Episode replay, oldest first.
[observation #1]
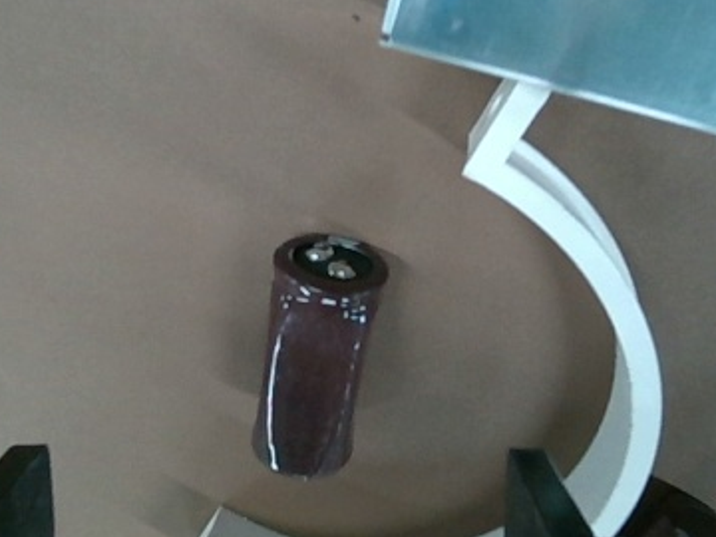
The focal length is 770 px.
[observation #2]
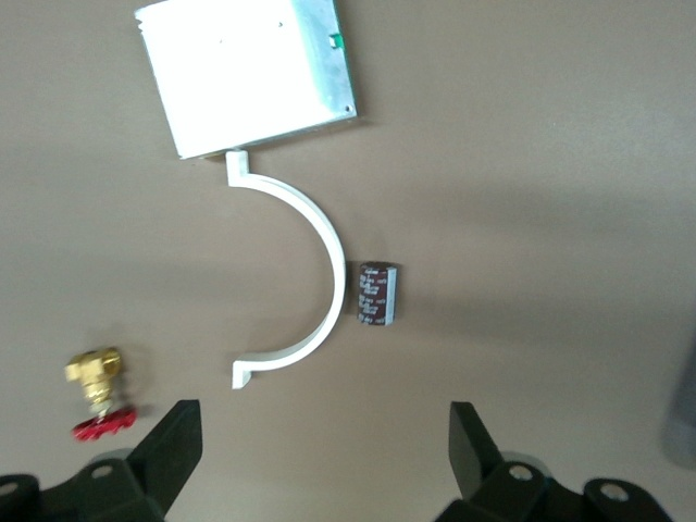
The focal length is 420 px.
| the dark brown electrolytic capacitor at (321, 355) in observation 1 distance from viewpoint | 19.6 cm |
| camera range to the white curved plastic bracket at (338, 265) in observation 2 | 32.8 cm |
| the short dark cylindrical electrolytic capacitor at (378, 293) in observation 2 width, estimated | 2.9 cm |
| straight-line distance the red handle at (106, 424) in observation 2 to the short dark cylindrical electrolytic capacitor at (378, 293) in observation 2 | 27.2 cm |
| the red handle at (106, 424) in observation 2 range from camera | 37.2 cm |
